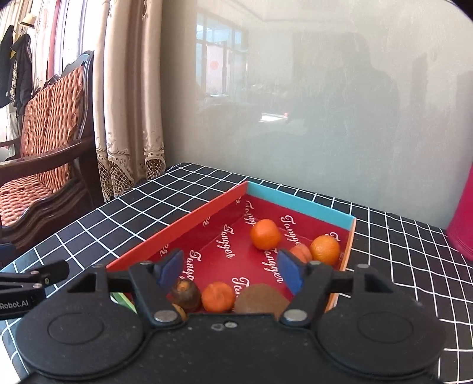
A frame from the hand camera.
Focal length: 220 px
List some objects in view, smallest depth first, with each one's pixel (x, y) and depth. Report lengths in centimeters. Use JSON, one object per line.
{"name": "brown kiwi fruit", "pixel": [261, 298], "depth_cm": 16.4}
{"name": "brown kiwi fruit", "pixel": [185, 294], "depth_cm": 18.2}
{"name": "orange fruit", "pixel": [218, 297], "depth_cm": 18.4}
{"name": "orange fruit", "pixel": [325, 249], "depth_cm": 23.4}
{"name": "orange fruit", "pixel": [300, 251], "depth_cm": 23.4}
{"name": "orange fruit", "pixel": [265, 235], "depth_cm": 26.1}
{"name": "red cardboard box", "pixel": [214, 238], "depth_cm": 29.3}
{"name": "beige curtain", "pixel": [129, 147], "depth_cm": 55.5}

